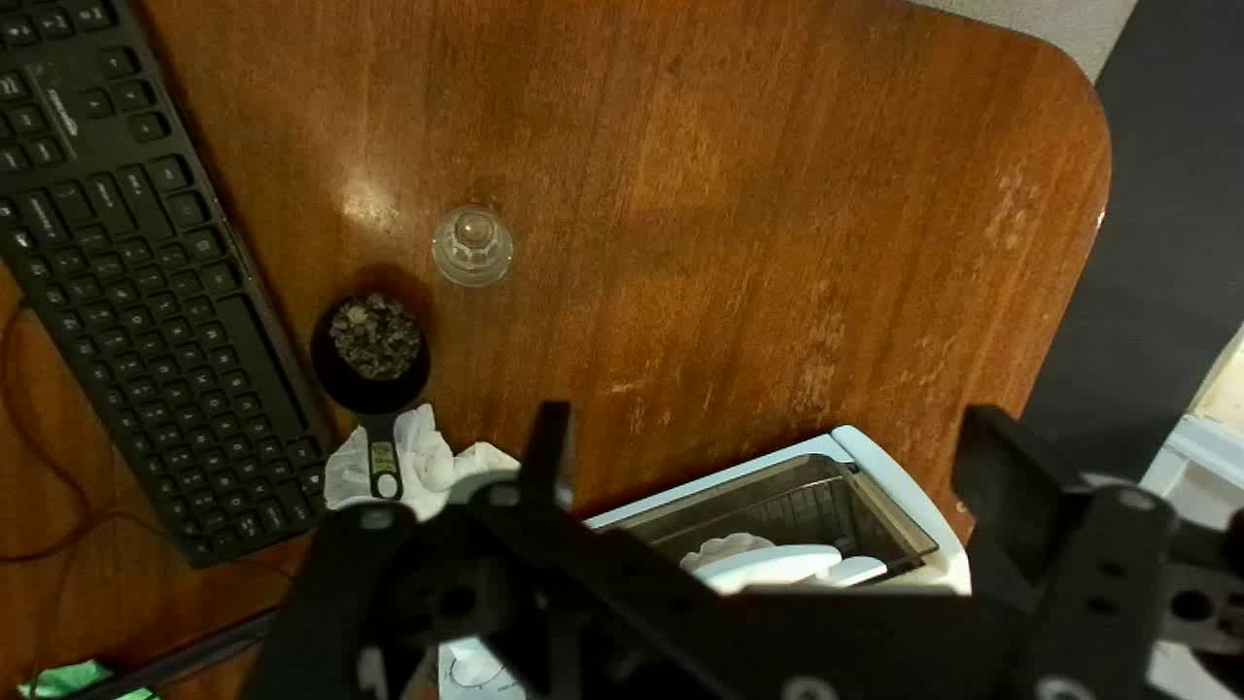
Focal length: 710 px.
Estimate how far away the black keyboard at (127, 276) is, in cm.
45.2
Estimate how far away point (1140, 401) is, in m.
1.759
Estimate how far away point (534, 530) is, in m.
0.106
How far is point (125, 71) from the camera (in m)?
0.437
